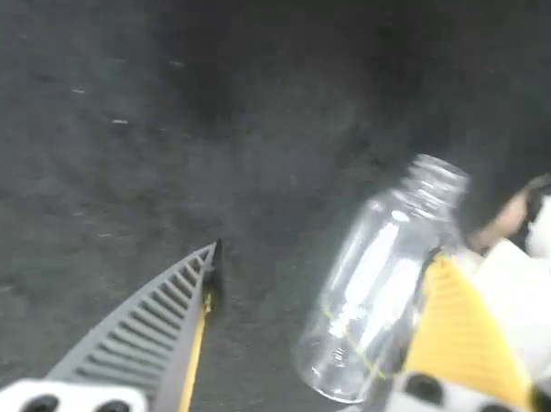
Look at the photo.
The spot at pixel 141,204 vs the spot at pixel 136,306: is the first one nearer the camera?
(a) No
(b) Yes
a
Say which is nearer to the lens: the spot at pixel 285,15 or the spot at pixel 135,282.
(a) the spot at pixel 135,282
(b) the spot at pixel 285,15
b
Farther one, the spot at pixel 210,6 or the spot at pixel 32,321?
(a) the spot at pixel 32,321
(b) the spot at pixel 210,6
a
